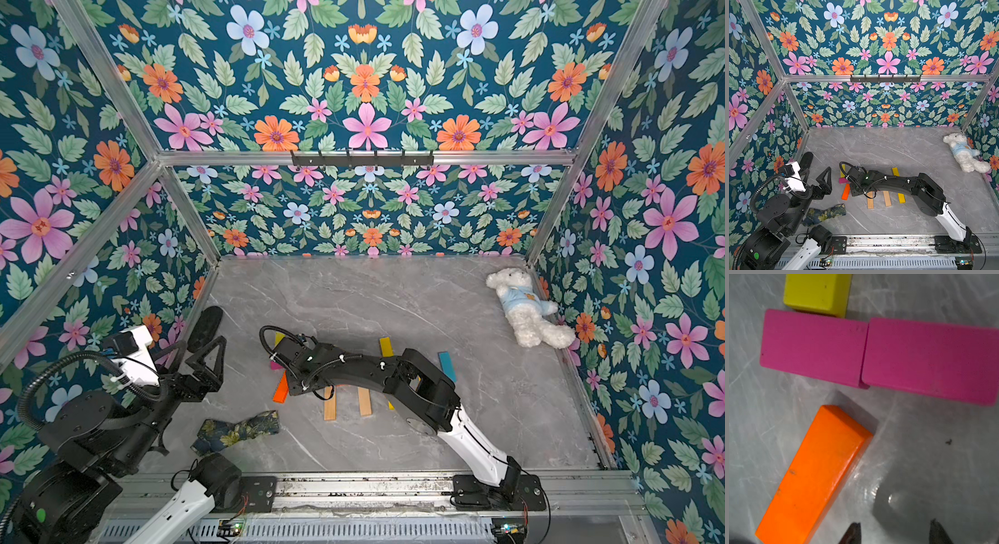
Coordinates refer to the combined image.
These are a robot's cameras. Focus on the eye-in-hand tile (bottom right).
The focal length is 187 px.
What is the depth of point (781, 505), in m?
0.11
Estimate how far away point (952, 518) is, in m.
0.10
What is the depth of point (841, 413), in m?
0.10
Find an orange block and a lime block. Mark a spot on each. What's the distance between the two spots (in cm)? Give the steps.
Orange block: pixel (813, 484), depth ~ 10.0 cm
Lime block: pixel (817, 288), depth ~ 9.2 cm
Offset across the image ~ 9.2 cm
Depth offset = 10.0 - 9.2 = 0.8 cm
Distance = sqrt(offset across the image**2 + depth offset**2) = sqrt(9.2**2 + 0.8**2) = 9.2 cm
